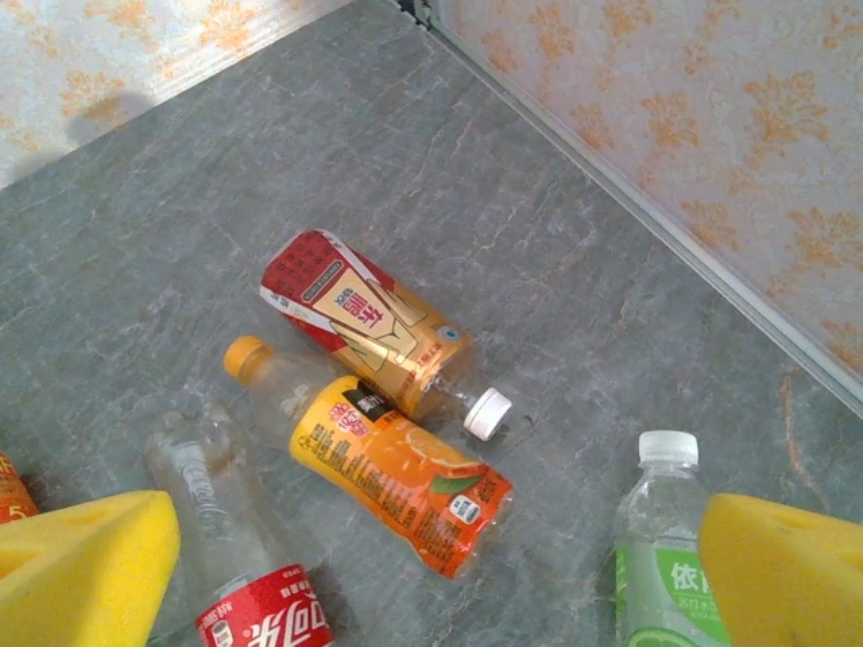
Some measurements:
The orange juice bottle @ (x=438, y=498): still ahead of the fingertips after they advance 0.3 metres in the direction they face?
No.
How far should the end effector advance along its axis to be level with the white cap @ (x=483, y=418)? Report lengths in m. A rough figure will do. Number only.
0.19
remaining end effector advance to the red label @ (x=277, y=612)? Report lengths in m. A rough figure will do. Number only.
0.11
Tell me which way, left or right, the TCP should go for the red label @ (x=277, y=612).
left
